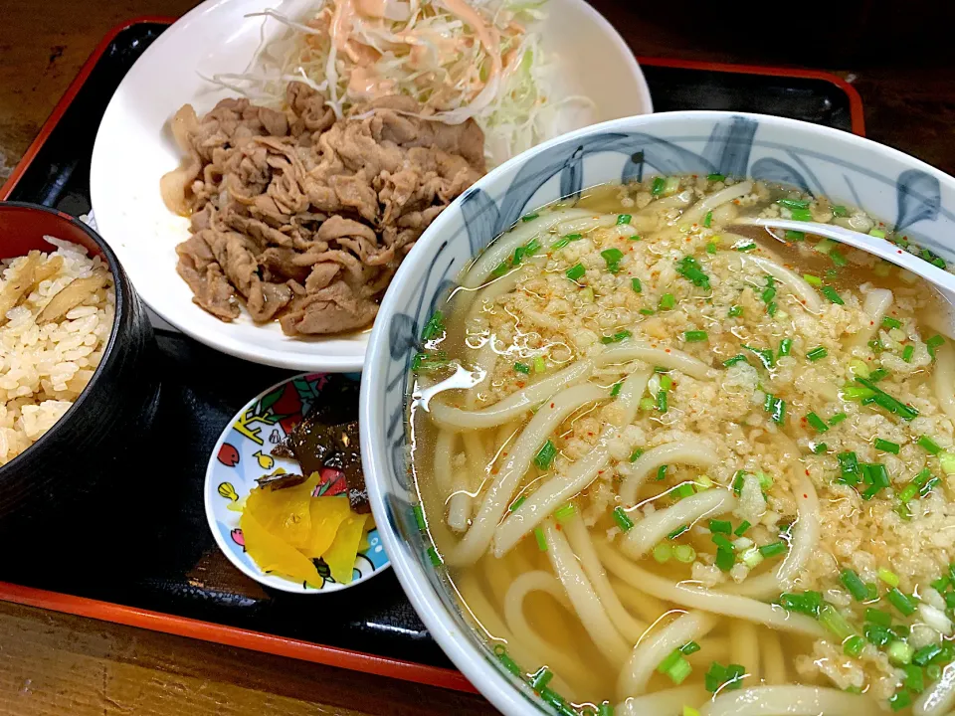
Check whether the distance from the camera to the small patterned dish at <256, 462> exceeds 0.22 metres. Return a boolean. true
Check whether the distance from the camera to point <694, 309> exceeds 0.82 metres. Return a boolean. false
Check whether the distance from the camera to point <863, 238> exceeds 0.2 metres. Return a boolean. true
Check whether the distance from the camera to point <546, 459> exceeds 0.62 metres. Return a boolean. false
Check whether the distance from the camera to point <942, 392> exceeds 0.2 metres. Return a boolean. true
